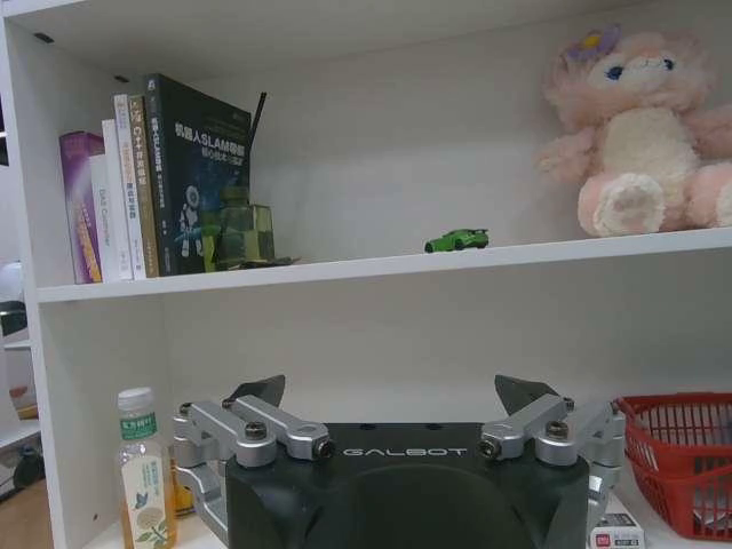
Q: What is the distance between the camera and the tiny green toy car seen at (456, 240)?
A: ~0.501 m.
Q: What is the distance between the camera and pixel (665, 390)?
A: ~0.642 m.
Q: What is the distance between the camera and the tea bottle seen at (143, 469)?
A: ~0.550 m.
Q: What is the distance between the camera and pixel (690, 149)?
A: ~0.506 m.
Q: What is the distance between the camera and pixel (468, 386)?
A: ~0.695 m.
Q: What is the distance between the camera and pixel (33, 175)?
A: ~0.562 m.
